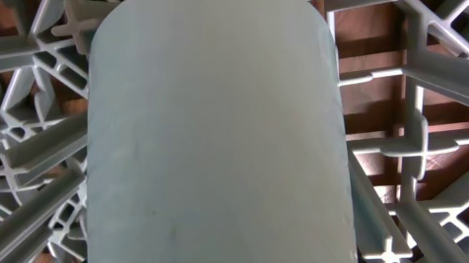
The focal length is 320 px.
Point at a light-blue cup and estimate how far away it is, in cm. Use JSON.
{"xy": [216, 149], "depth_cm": 6.7}
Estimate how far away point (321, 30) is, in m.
0.086
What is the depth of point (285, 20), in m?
0.078
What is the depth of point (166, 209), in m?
0.066
